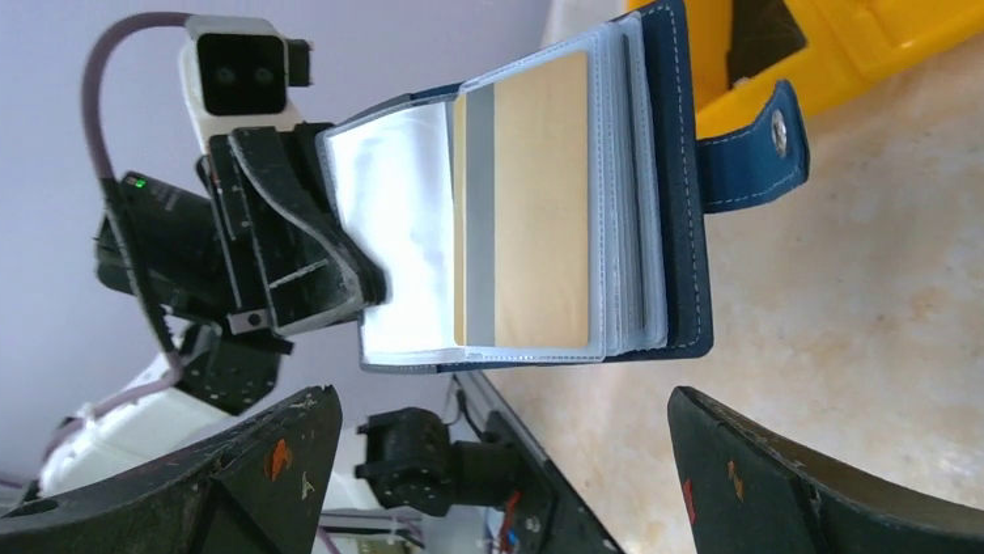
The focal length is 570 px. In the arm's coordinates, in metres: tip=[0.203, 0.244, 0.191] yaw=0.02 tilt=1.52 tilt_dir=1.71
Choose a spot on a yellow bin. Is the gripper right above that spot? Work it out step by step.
Yellow bin: pixel (831, 45)
Spot straight below the gripper: (951, 472)
Gap right in the image ≈ 0.054 m (measured in the arm's xy plane; from this camera angle, the point appears left of the landing spot)
Gap up in the image ≈ 0.155 m
Image right, in the arm's axes = (cos(yaw), sin(yaw)) = (cos(0.02), sin(0.02)) = (1.000, 0.020)
Image up, in the arm's axes = (-sin(yaw), cos(yaw)) = (-0.020, 1.000)
Move = gap right × image right + gap up × image up = 0.054 × (1.000, 0.020) + 0.155 × (-0.020, 1.000) = (0.051, 0.156) m
Target = tip + move = (0.203, 0.244) + (0.051, 0.156) = (0.254, 0.400) m
Distance to move = √(0.051² + 0.156²) = 0.164 m
Lined up (within 0.02 m)? 0.164 ≥ 0.02, so no
